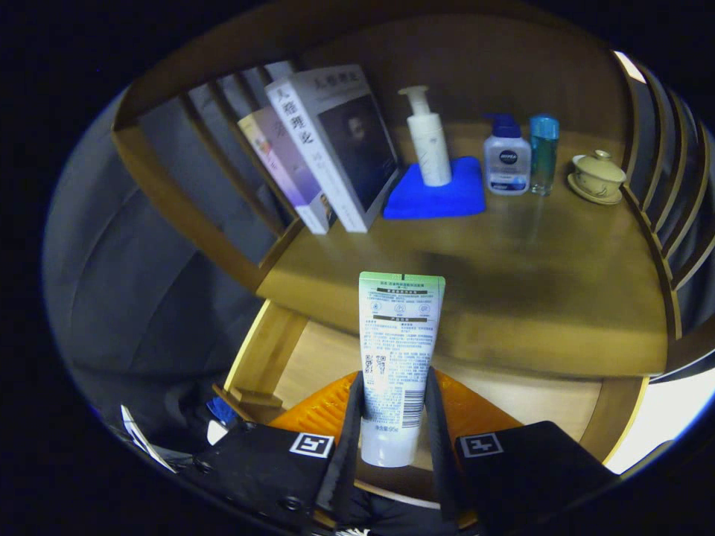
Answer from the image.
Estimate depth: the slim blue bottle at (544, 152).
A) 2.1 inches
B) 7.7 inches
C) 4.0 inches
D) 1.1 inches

B

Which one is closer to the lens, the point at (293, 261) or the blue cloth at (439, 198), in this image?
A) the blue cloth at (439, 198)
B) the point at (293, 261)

A

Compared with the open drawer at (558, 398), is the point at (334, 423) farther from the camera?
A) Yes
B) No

B

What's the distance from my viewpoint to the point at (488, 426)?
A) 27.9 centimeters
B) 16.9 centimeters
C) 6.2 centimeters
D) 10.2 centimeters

C

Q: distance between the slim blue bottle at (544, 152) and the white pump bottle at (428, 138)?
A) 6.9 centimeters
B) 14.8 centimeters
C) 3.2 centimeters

B

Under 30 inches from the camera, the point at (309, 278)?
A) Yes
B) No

A

